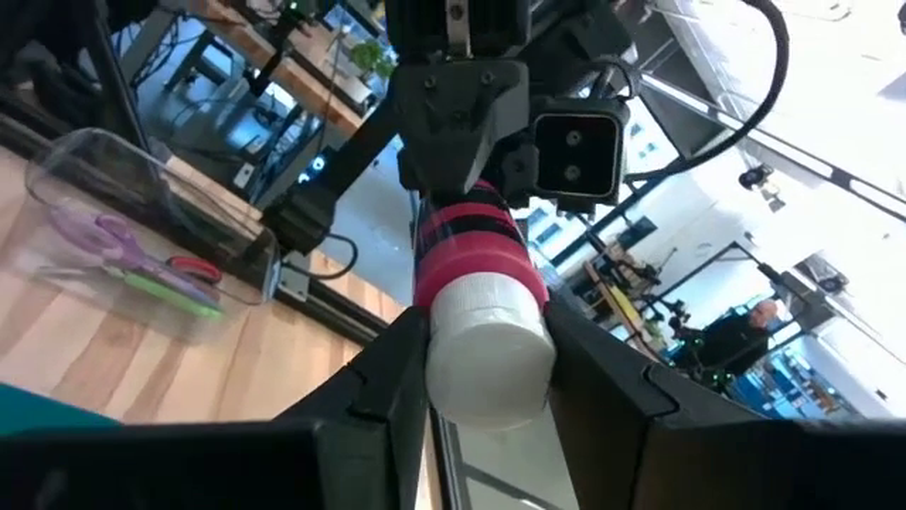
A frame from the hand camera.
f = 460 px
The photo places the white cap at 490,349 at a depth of 0.09 m.
